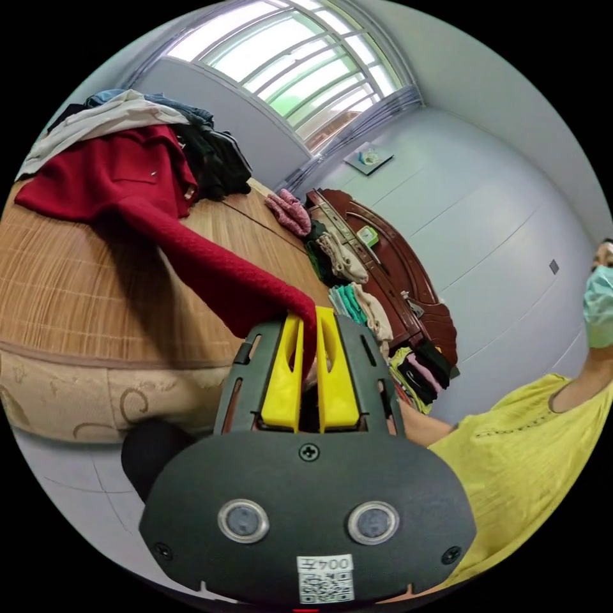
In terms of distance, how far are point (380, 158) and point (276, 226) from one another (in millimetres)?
2241

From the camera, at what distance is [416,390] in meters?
0.981

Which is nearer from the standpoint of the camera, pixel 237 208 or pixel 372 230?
pixel 237 208

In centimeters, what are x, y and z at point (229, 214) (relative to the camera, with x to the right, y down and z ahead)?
(-37.8, -46.9, 73.8)

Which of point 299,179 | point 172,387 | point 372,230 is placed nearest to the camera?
point 172,387

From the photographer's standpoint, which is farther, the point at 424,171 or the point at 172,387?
the point at 424,171

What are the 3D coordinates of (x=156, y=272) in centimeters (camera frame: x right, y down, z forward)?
(-35.3, -9.5, 32.3)

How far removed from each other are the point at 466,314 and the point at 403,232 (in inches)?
44.07

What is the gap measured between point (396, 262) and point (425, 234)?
0.504 meters

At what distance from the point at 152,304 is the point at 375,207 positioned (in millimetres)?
2484

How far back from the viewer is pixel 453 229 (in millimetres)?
1433

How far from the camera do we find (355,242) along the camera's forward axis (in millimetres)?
1819

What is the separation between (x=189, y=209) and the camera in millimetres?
522

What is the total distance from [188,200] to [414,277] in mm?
1881

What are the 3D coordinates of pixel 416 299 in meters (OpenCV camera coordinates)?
(1.048, -0.134, 1.587)

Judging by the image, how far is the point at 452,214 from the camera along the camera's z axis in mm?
1416

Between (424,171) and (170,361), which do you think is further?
(424,171)

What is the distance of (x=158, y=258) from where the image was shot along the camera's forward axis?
0.339m

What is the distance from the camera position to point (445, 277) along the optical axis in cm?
151.4

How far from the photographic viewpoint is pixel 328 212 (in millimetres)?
2090

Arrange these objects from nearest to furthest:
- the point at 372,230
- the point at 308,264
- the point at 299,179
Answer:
the point at 308,264, the point at 372,230, the point at 299,179

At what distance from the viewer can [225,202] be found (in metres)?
0.767

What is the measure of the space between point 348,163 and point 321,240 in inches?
85.15
